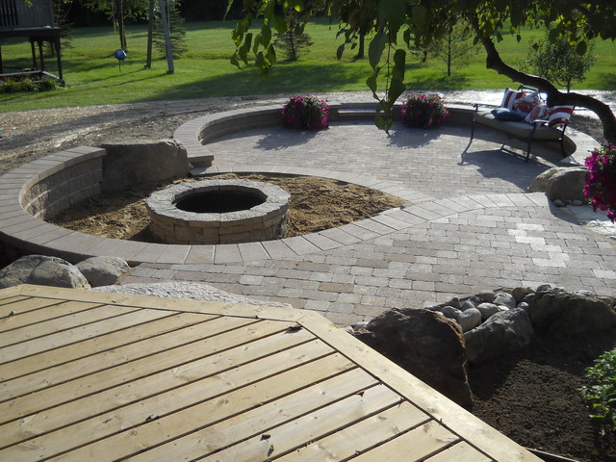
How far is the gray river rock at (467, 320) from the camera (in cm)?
428.5
